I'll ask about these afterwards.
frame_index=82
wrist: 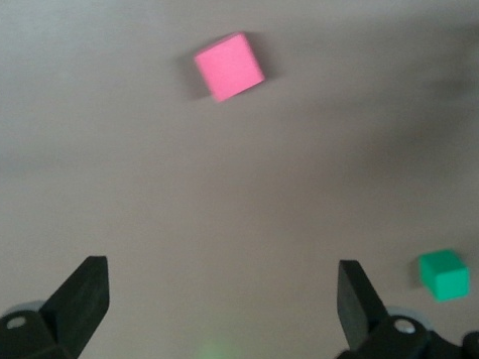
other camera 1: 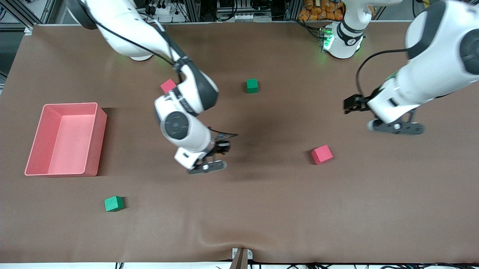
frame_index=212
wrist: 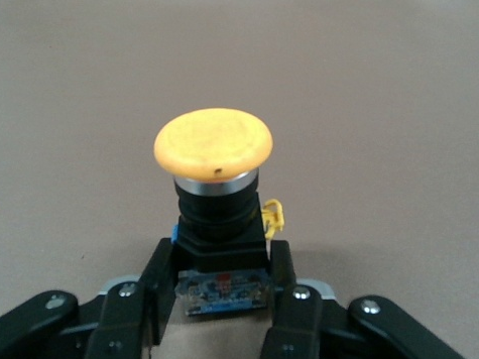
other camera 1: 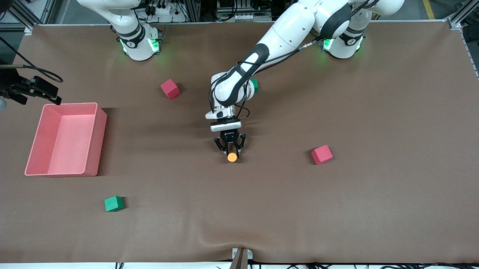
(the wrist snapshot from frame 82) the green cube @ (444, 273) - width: 7 cm
